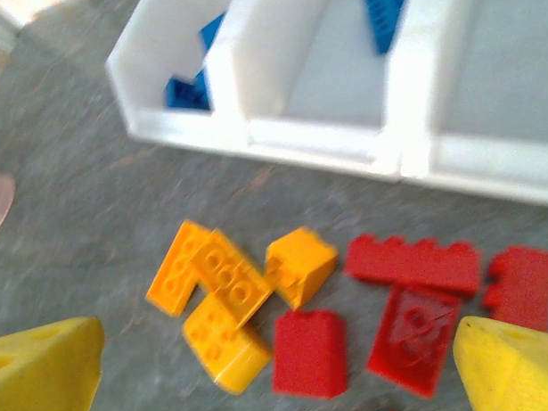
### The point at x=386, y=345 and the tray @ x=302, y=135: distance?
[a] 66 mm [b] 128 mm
b

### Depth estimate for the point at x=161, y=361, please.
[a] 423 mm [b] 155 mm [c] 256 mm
c

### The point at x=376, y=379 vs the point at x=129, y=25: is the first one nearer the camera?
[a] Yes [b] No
a

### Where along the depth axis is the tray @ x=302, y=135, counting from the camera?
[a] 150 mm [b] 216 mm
b

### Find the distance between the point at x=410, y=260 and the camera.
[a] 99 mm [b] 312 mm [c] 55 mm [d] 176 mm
d

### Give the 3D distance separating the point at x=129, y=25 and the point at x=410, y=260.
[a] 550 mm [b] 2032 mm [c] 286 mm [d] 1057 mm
c

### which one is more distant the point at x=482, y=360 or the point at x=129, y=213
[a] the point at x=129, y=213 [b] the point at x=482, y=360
a

